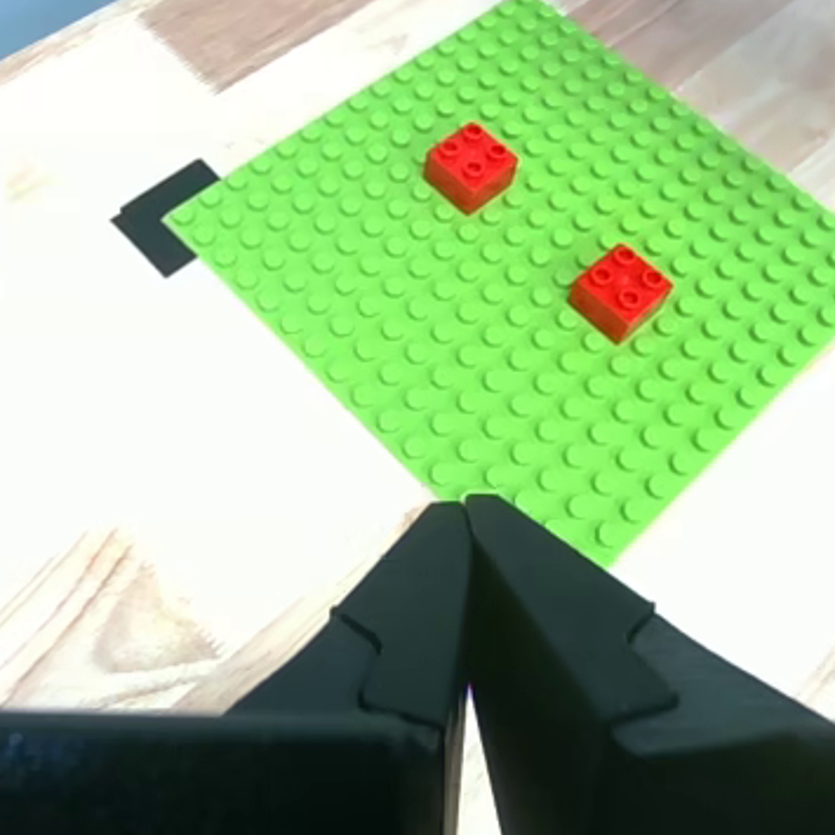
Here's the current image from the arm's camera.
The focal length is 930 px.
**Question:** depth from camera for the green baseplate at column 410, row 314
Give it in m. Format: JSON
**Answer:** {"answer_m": 0.417}

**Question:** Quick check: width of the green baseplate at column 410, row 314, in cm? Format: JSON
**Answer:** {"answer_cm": 25.5}

